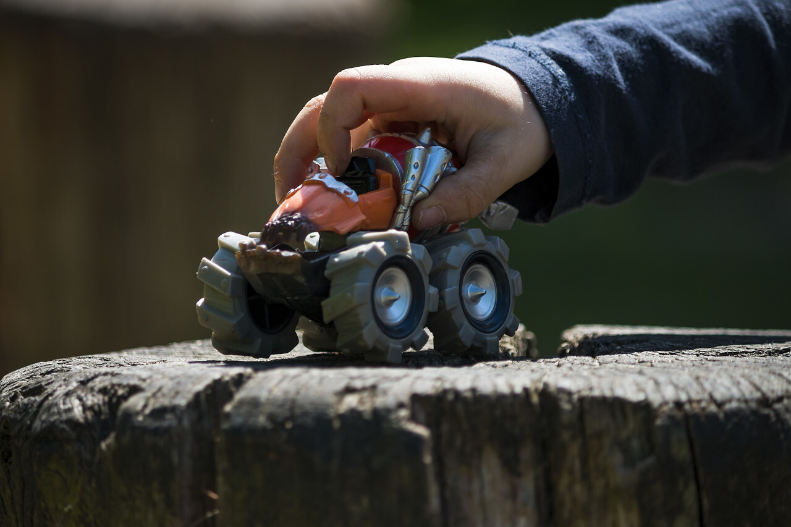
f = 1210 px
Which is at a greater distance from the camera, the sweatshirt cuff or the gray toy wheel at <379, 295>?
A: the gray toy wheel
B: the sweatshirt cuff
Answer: B
